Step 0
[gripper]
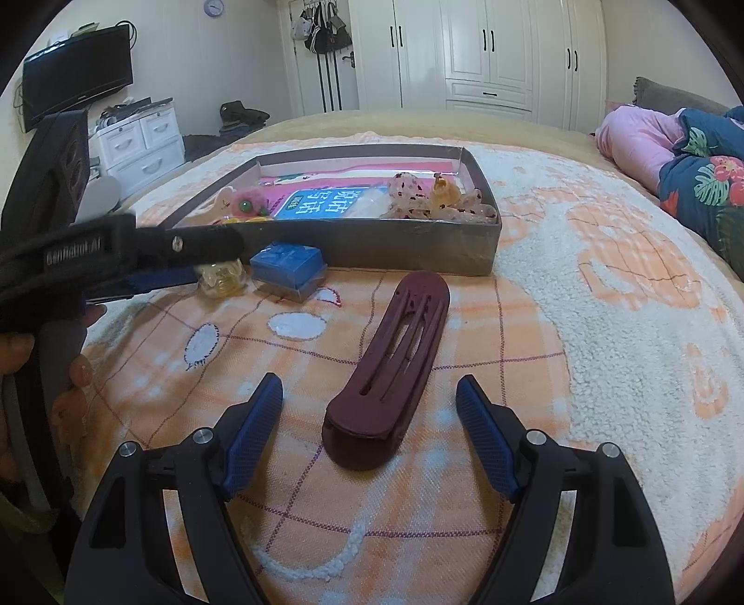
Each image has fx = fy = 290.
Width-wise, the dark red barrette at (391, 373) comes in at 0.03 m.
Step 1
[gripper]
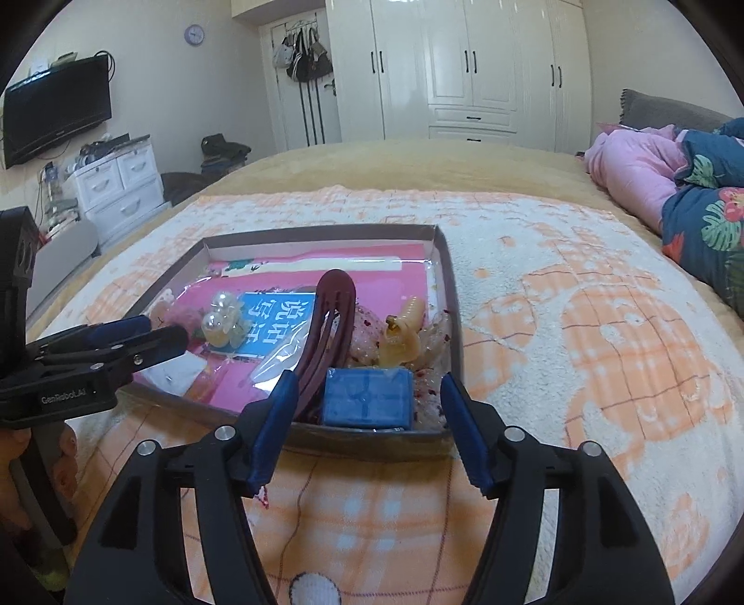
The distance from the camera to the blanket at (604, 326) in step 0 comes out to 0.13 m.
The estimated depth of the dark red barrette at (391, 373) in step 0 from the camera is 0.12 m.
